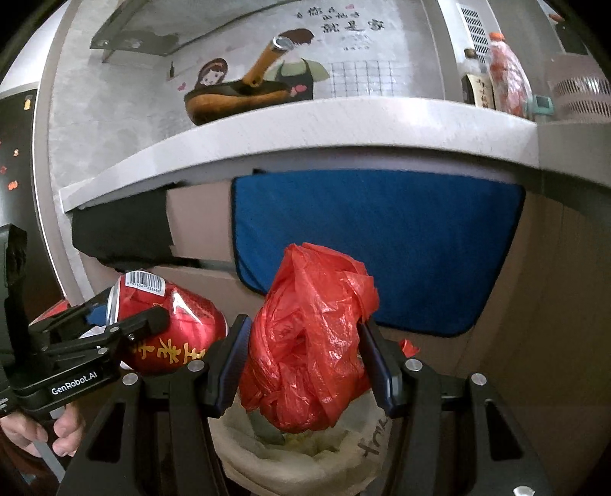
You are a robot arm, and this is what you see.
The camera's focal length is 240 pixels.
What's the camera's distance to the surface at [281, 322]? Approx. 11.2 cm
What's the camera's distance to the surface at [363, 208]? Approx. 25.4 cm
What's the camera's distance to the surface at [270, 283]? Approx. 33.6 cm
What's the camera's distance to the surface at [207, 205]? Approx. 32.8 cm
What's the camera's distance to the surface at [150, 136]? Approx. 94.3 cm
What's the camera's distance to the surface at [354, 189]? Approx. 24.9 cm
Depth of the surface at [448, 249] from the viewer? Approx. 23.5 cm
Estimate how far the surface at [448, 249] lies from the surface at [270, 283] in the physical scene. Approx. 24.3 cm
